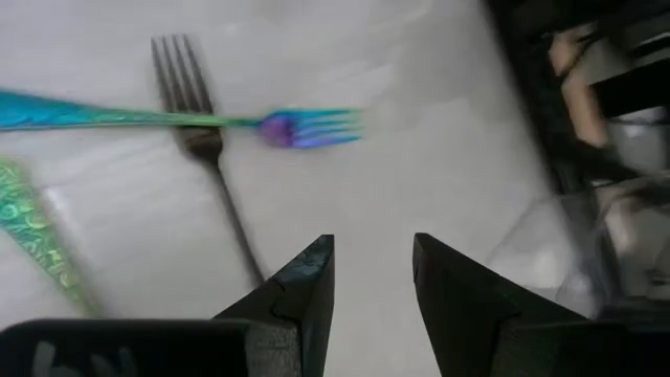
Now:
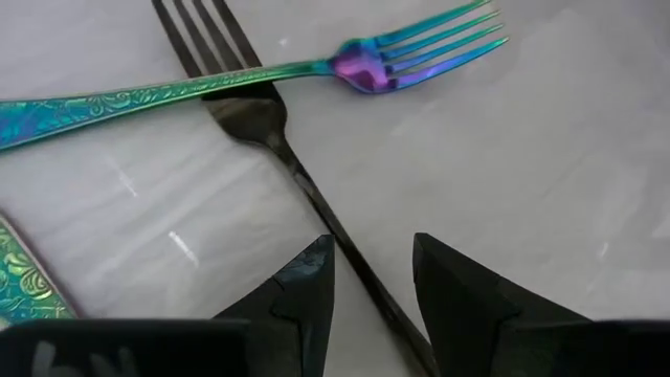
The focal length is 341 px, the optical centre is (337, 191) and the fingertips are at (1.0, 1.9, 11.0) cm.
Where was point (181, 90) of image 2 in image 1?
[159, 118]
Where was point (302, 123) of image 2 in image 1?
[233, 156]
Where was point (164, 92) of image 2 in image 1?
[148, 117]
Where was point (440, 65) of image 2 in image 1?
[325, 139]
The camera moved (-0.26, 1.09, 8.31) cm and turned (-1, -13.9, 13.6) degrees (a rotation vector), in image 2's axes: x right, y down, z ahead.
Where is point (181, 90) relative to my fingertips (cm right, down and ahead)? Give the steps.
Match in image 1: (159, 118)
Lens distortion: small
Without the rotation = (159, 118) rotated by (1, 13.9, -13.6) degrees = (242, 150)
Disparity in x = 242 − 181 = 61 px
Pixels from centre = 242 − 337 = -95 px
Depth = (focal length × move right − pixels from centre × move ahead) ÷ disparity = (341 × (-0.26) − (-95) × 8.31) ÷ 61 = (-88.66 − (-789.45)) ÷ 61 = 700.79 ÷ 61 = 11.5 cm
Right of the camera = (x − centre x) × depth ÷ focal length = (181 − 337) × 11.5 ÷ 341 = -5.3 cm
Down from the camera = (y − centre y) × depth ÷ focal length = (90 − 191) × 11.5 ÷ 341 = -3.4 cm
Offset = (right, down, depth) − fingertips = (-5.3, -3.4, 11.5) − (1.0, 1.9, 11.0) = (-6.3, -5.3, 0.5) cm
Between the fingers? no
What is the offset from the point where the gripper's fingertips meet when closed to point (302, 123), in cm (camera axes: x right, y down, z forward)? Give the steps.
Match in image 1: (233, 156)
Lens distortion: small
Without the rotation = (233, 156) rotated by (1, 13.9, -13.6) degrees = (312, 167)
Disparity in y = 167 − 123 = 44 px
Pixels from centre = 167 − 191 = -24 px
Depth = (focal length × move down − pixels from centre × move ahead) ÷ disparity = (341 × 1.09 − (-24) × 8.31) ÷ 44 = (371.69 − (-199.44)) ÷ 44 = 571.13 ÷ 44 = 13.0 cm
Right of the camera = (x − centre x) × depth ÷ focal length = (302 − 337) × 13.0 ÷ 341 = -1.3 cm
Down from the camera = (y − centre y) × depth ÷ focal length = (123 − 191) × 13.0 ÷ 341 = -2.6 cm
Offset = (right, down, depth) − fingertips = (-1.3, -2.6, 13.0) − (1.0, 1.9, 11.0) = (-2.3, -4.5, 2.0) cm
Between the fingers? no
